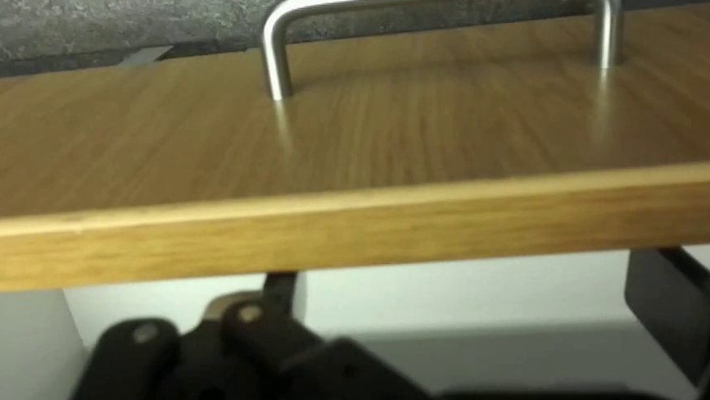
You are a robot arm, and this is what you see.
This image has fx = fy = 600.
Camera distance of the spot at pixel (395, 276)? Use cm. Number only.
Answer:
27.5
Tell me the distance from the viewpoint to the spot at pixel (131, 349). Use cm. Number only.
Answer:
10.3
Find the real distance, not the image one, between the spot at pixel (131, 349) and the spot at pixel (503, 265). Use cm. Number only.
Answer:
19.6
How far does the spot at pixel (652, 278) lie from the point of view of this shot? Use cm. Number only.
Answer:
14.9
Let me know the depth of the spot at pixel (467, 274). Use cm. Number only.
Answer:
27.2
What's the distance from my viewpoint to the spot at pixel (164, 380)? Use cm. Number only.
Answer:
10.1
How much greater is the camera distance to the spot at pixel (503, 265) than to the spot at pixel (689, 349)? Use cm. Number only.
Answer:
13.7
